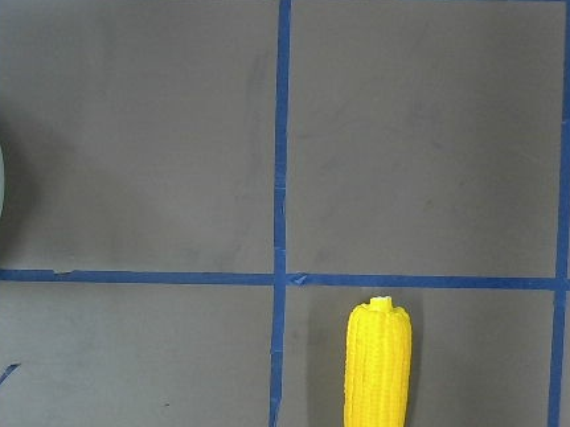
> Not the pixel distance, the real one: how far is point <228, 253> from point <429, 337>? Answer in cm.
18.3 cm
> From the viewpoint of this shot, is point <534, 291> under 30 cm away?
No
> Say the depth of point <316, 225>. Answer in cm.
51.4 cm
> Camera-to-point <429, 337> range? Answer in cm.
51.9 cm
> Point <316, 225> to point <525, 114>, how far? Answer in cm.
19.4 cm
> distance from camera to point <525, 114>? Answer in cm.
52.3 cm
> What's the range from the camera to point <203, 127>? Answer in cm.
50.8 cm
